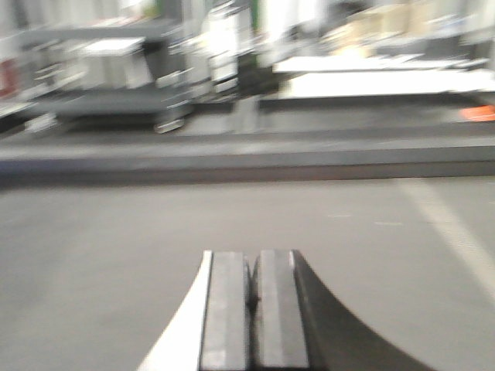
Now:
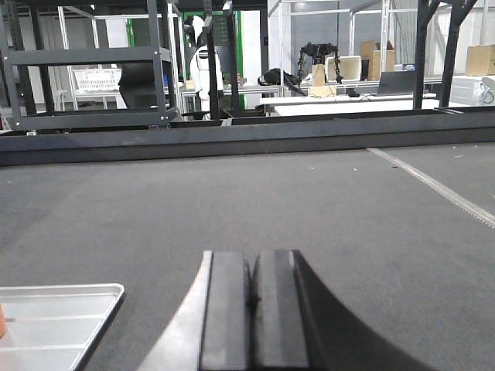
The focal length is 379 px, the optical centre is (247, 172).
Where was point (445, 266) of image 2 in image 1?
out of view
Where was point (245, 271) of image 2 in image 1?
on the gripper
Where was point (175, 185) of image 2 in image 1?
[188, 239]
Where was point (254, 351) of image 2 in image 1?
on the gripper
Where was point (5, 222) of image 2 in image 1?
[0, 306]
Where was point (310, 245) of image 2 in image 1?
out of view
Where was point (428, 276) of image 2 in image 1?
out of view
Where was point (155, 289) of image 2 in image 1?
out of view
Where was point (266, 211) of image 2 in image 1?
hidden
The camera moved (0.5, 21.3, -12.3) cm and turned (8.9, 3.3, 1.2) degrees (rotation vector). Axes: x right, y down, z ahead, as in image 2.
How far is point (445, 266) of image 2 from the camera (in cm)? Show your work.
Match in image 1: out of view, so can't triangulate
Depth: about 45.3 cm
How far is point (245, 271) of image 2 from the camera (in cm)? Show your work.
Match in image 1: it moves with the camera, so can't triangulate
Depth: about 9.8 cm
